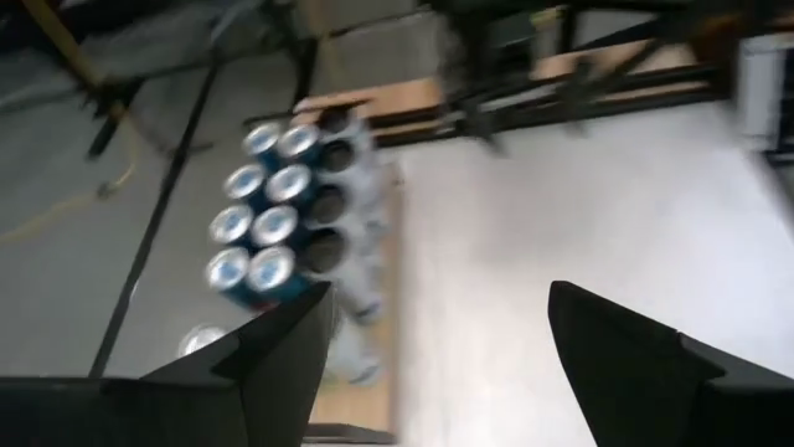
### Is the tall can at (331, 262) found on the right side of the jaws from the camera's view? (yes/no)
no

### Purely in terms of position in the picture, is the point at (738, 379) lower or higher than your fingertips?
lower

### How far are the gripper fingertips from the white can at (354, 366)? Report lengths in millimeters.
roughly 360 mm

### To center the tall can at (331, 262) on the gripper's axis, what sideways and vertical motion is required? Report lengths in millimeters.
left by 77 mm / down by 108 mm

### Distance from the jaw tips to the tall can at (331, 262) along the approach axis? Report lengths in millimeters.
roughly 255 mm

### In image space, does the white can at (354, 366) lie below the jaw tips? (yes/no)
yes

